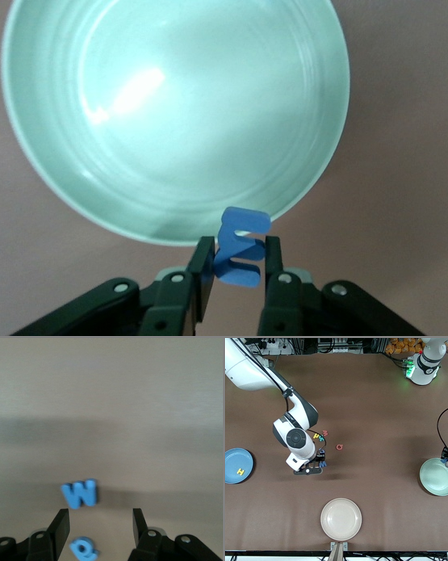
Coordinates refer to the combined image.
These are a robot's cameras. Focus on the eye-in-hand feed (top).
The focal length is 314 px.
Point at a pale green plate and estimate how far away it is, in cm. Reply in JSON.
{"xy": [175, 94], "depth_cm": 20.6}
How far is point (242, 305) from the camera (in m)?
0.259
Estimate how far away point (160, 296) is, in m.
0.105
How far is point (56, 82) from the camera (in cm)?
18.8
